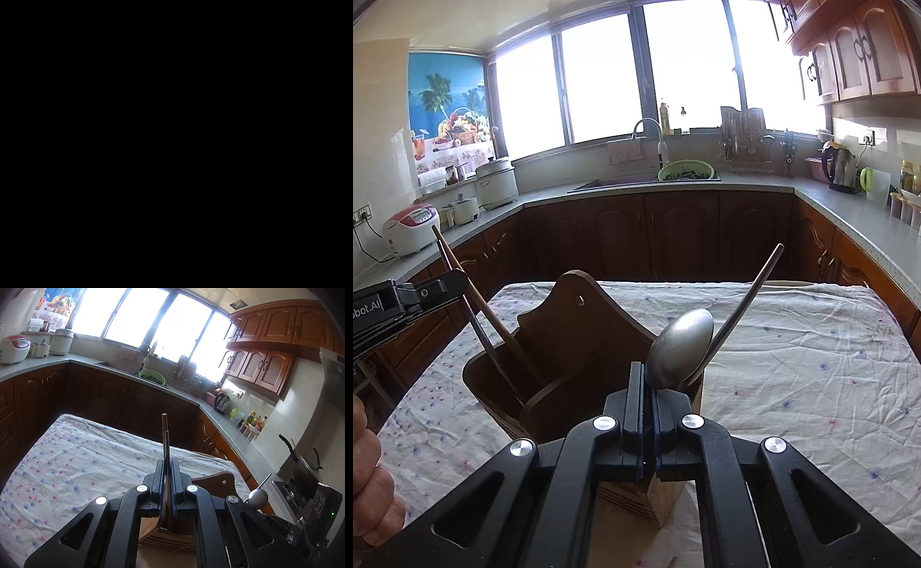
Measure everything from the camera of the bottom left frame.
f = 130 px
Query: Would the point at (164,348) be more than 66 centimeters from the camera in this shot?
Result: yep
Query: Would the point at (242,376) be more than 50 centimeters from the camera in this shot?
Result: yep
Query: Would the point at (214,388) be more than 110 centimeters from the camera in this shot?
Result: yep
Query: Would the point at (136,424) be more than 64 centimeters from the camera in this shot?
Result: yep
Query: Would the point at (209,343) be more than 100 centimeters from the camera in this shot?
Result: yep
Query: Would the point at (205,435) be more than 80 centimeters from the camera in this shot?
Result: yep
